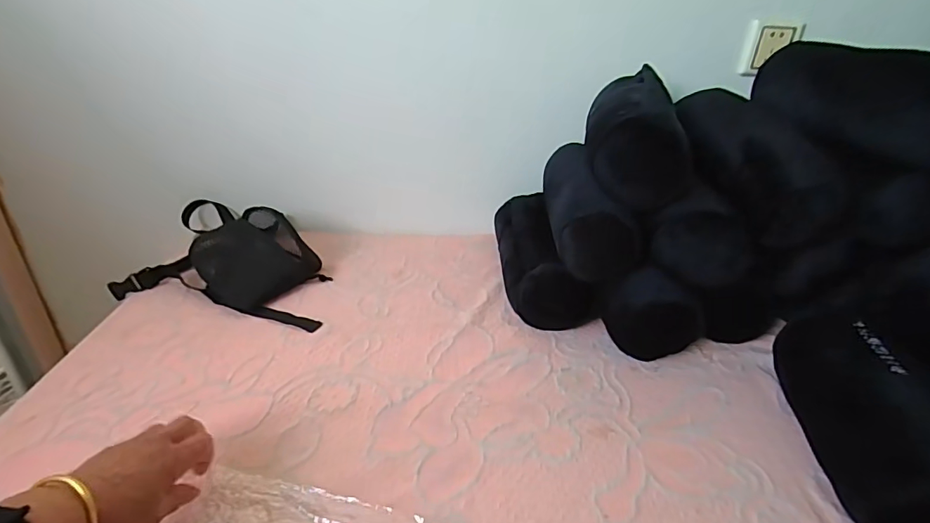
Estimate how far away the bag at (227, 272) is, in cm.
78.2
